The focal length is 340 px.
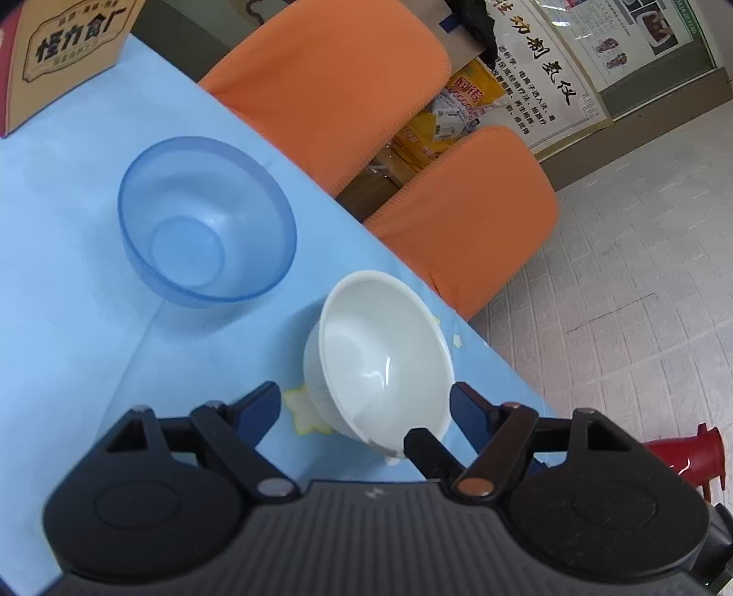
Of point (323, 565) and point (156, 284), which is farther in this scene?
point (156, 284)

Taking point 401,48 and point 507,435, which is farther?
point 401,48

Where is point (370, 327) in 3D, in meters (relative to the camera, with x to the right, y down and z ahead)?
(-0.006, 0.015, 0.230)

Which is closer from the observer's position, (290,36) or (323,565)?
(323,565)

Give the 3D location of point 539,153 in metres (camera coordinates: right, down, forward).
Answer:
(0.568, -0.535, 1.027)

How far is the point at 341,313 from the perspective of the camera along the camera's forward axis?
0.703 ft

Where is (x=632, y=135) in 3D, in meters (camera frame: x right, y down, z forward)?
(0.894, -0.598, 0.842)

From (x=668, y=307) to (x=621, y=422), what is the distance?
0.290m

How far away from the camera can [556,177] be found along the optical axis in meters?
1.064

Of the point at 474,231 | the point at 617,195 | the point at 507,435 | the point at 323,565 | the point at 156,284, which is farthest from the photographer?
the point at 617,195

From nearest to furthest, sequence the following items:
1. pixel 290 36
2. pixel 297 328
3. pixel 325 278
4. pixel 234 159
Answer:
pixel 234 159 < pixel 297 328 < pixel 325 278 < pixel 290 36

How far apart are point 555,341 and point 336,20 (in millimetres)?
869

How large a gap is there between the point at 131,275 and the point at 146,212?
0.039m

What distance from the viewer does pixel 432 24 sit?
64.0cm

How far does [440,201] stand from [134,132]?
622mm

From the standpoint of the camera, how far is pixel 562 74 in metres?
0.781

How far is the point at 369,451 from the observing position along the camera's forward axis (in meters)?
0.208

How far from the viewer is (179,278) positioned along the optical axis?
0.518 feet

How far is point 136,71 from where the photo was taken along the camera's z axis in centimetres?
16.6

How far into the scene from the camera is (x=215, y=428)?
7.9cm

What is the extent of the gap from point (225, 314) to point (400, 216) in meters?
0.588

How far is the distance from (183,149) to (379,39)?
1.732 feet

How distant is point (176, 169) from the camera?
0.156m
